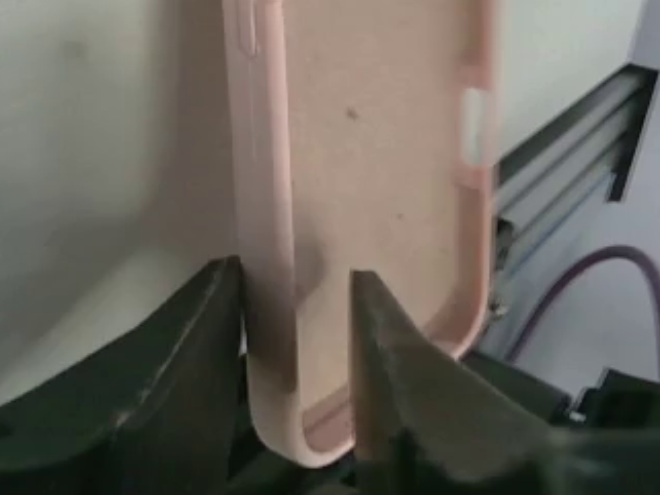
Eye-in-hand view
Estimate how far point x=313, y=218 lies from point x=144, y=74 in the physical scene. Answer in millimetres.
46
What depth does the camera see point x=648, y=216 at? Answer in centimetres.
54.1
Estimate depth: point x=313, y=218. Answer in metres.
0.166
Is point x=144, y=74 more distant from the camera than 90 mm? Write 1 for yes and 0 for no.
1
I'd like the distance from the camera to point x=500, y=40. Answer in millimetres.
275
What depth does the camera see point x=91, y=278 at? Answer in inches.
6.0
